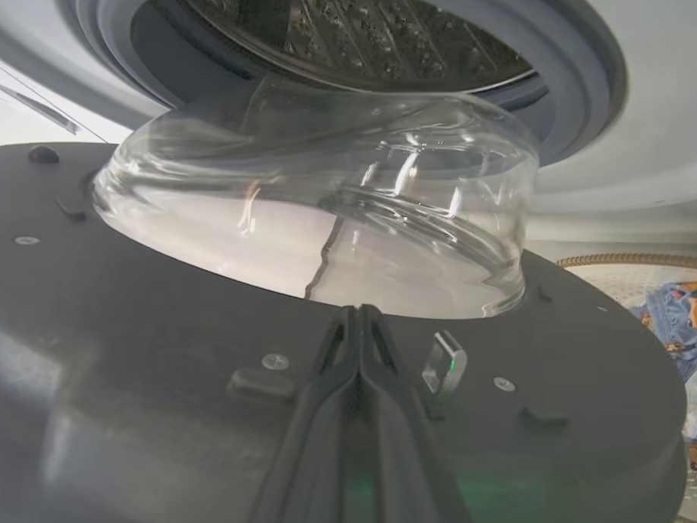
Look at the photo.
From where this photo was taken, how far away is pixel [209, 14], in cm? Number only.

28.4

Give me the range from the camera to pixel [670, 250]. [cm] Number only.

38.7

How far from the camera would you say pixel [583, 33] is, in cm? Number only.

13.0

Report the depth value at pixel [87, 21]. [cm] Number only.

17.6

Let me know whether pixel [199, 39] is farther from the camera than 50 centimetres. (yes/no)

no

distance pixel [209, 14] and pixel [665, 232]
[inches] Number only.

18.3

